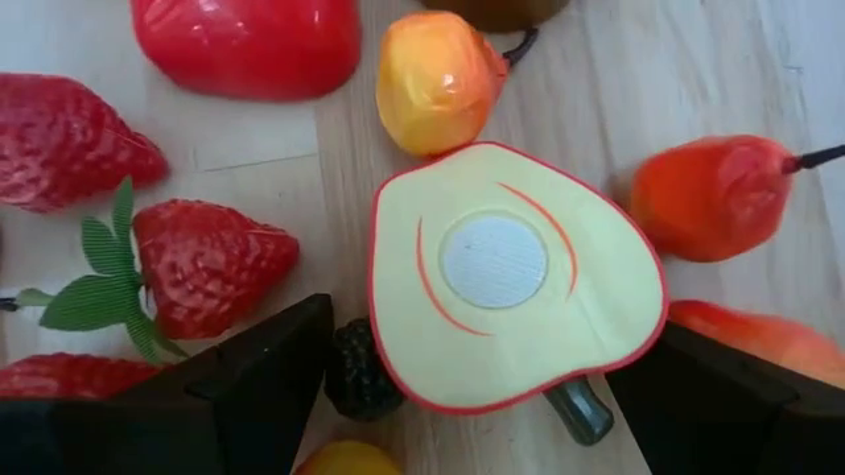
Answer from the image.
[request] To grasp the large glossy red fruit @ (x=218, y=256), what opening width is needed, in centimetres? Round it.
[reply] The large glossy red fruit @ (x=218, y=256): about 3 cm.
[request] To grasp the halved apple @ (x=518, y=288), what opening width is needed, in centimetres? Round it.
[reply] The halved apple @ (x=518, y=288): about 5 cm.
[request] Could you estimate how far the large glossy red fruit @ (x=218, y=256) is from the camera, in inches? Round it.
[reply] The depth is 3 in.
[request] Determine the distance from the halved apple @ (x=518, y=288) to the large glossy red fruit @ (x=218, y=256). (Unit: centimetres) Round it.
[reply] ~6 cm
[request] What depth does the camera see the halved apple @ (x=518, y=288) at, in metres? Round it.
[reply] 0.07 m from the camera.
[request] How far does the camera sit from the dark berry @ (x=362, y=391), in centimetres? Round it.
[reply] About 9 cm from the camera.
